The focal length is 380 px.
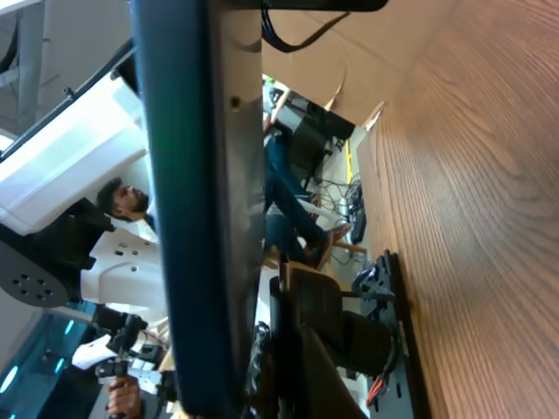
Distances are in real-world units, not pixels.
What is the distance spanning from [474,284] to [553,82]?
0.24 meters

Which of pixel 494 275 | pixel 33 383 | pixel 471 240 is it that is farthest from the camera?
pixel 33 383

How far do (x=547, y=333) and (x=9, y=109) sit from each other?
423.4 cm

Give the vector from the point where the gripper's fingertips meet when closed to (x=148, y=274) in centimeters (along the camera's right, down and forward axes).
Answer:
(-12.5, 2.5, 26.1)

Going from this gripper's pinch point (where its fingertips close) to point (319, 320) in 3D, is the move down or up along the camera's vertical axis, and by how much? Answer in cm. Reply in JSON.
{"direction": "down", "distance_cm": 7.6}

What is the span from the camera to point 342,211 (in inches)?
105.18

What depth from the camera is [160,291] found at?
362mm

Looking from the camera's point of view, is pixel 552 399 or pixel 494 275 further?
pixel 494 275

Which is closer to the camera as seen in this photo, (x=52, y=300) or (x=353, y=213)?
(x=52, y=300)

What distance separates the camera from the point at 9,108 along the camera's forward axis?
3454 mm

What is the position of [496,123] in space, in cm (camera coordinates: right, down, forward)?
(26.9, -10.6, 45.4)

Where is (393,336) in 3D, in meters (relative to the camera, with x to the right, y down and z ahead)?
(0.132, 0.147, 0.431)

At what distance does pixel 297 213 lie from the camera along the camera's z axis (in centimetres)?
210.6

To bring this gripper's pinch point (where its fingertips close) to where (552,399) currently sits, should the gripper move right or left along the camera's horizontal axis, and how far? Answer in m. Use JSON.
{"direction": "right", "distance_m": 0.200}

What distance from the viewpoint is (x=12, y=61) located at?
10.503 feet

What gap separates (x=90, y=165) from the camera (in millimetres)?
274

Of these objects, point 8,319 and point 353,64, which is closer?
point 353,64

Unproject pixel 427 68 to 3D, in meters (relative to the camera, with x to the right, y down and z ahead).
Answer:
(0.282, -0.269, 0.703)

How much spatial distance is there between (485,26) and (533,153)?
30.3 cm

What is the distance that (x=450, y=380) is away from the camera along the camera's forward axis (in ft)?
1.20

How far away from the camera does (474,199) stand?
0.44 meters

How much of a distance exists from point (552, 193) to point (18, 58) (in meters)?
3.98

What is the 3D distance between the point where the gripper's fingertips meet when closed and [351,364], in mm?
351

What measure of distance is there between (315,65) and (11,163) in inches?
25.02

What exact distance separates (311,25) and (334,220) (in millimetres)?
2023

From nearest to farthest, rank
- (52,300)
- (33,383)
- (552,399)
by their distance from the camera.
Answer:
(552,399)
(52,300)
(33,383)

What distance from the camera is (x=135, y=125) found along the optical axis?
249mm
